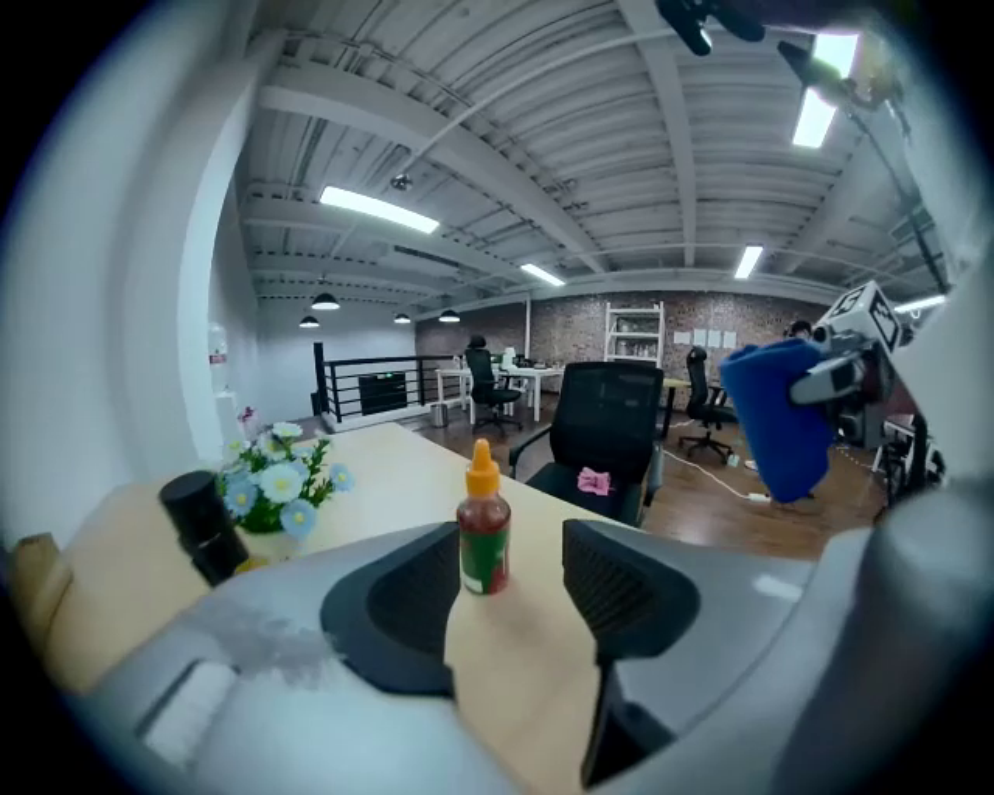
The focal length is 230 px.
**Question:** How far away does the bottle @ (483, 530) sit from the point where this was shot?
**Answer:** About 8.1 in

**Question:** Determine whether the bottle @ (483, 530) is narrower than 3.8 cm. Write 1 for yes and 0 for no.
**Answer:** 0

